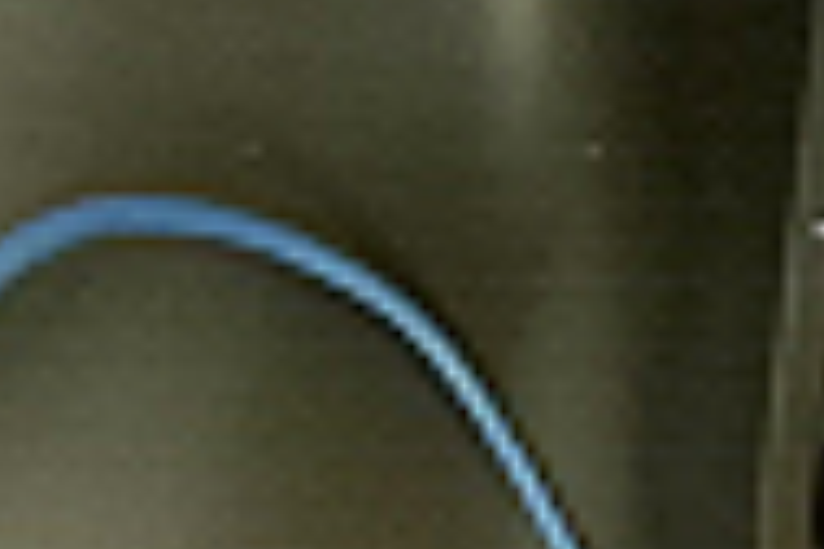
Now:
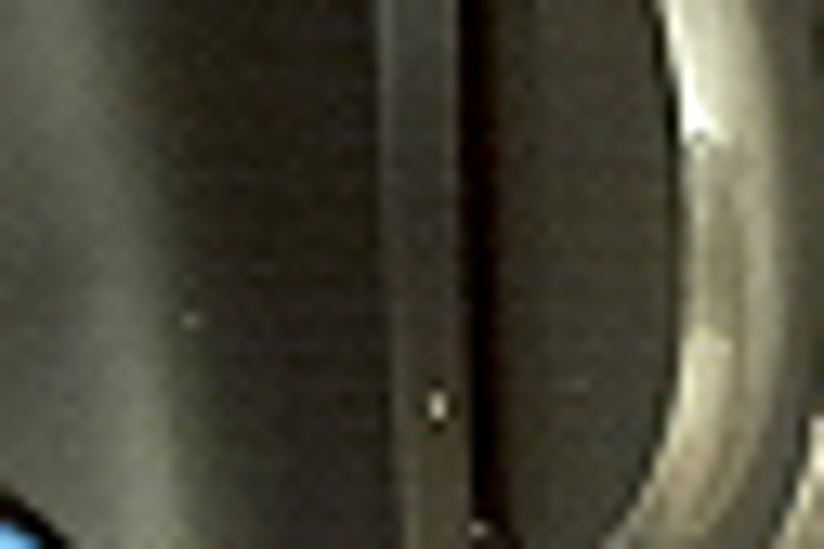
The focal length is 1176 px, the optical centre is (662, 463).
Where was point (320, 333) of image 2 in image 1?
[715, 164]
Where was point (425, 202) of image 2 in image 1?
out of view
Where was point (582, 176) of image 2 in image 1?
out of view
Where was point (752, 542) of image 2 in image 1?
out of view
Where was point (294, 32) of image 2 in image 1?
out of view
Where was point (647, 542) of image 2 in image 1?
out of view
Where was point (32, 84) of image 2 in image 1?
out of view
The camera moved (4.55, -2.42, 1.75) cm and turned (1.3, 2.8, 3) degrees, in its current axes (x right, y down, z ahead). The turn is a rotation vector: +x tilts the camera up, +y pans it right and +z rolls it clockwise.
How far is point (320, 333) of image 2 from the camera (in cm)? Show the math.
Same point in image 1: (715, 164)
Lens distortion: small
Without the rotation = (715, 164) rotated by (-1.3, -2.8, -3) degrees = (642, 192)
Parallax in x = 642 − 320 = 322 px
Pixels from centre = 642 − 662 = -20 px
Depth = (focal length × move right − pixels from centre × move ahead) ÷ parallax = (1176 × 4.55 − (-20) × 1.75) ÷ 322 = (5350.8 − (-35)) ÷ 322 = 5385.8 ÷ 322 = 16.7 cm
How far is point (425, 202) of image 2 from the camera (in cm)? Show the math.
Same point in image 1: out of view, so can't triangulate
Estimated depth ≈ 15.1 cm
